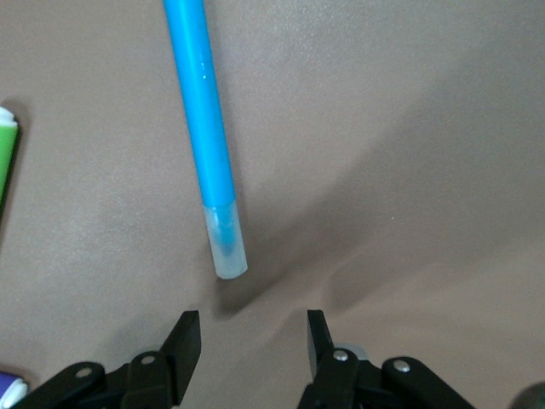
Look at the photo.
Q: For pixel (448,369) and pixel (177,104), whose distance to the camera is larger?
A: Pixel (448,369).
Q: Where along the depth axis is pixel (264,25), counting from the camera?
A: Approx. 142 millimeters.
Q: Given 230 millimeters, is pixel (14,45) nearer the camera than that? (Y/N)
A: Y.
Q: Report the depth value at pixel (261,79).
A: Approx. 147 millimeters.
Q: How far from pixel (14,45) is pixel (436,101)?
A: Approx. 188 millimeters.
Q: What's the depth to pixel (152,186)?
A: Approx. 157 millimeters.
